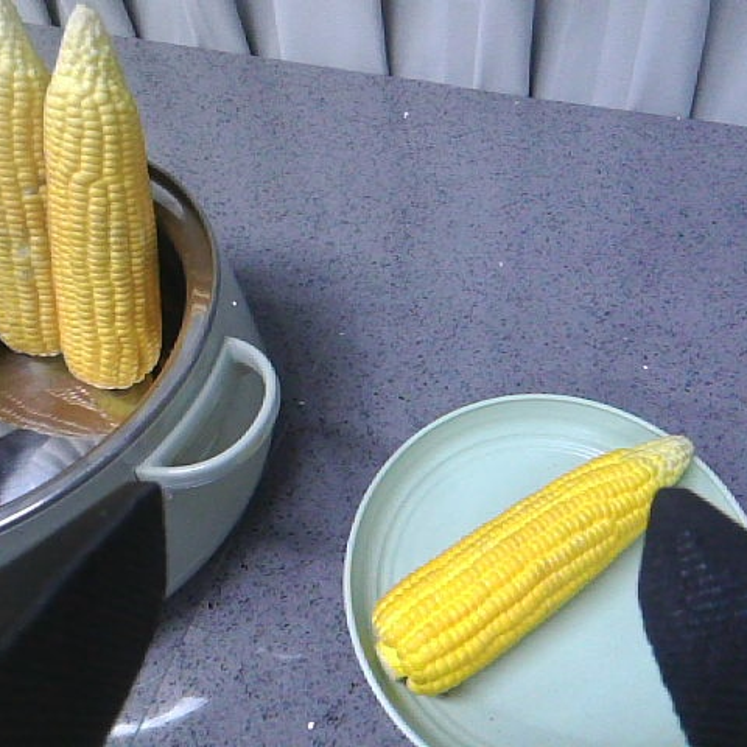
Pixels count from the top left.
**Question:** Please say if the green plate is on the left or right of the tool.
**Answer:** Right.

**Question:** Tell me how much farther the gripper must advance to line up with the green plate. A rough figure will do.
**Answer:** 7 inches.

